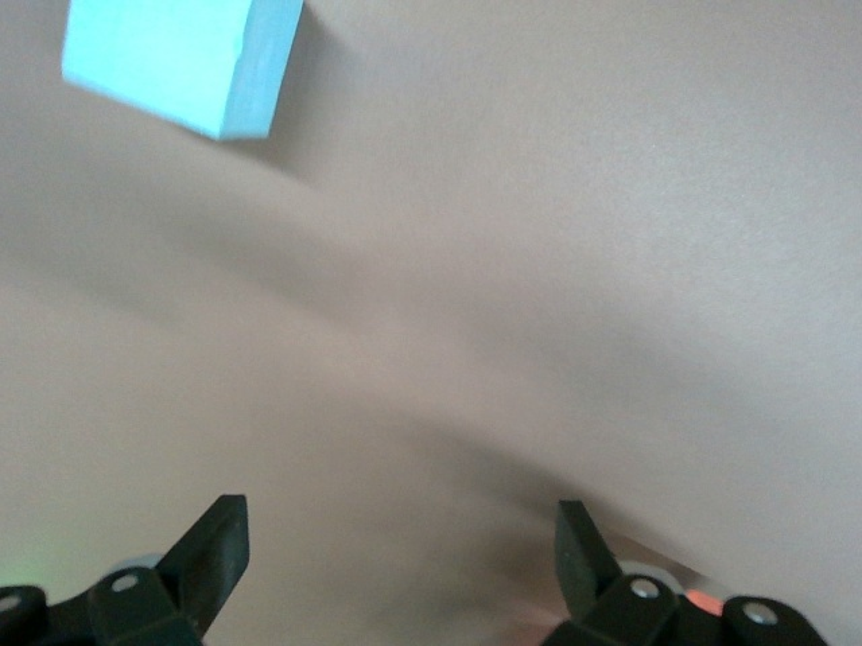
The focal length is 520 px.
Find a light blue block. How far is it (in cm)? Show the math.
Pixel: (182, 61)
Endpoints: (62, 70), (284, 70)
Size in pixels = 284 − 62 = 222 px
Real size ≈ 8.3 cm
Depth = focal length × real size / size in pixels = 520 × 8.3 / 222 = 19.4 cm
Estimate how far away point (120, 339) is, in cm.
28.5
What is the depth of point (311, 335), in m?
0.285
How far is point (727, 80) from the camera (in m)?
0.242
